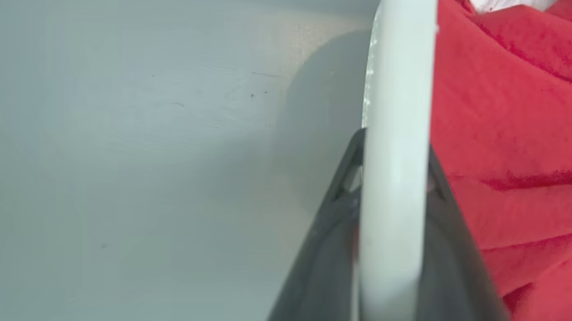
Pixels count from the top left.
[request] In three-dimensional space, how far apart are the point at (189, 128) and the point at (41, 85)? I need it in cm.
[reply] 6.7 centimetres
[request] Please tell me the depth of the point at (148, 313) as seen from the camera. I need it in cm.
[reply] Depth: 23.7 centimetres.
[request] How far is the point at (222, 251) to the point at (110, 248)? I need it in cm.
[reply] 5.4 centimetres
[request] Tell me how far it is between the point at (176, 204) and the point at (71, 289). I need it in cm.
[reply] About 6.6 centimetres.
